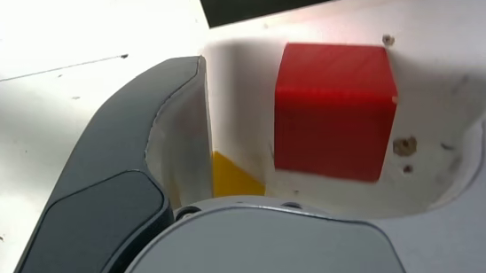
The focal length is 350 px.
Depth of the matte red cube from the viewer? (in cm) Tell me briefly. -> Estimated at 12 centimetres.
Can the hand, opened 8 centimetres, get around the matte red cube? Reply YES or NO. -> YES
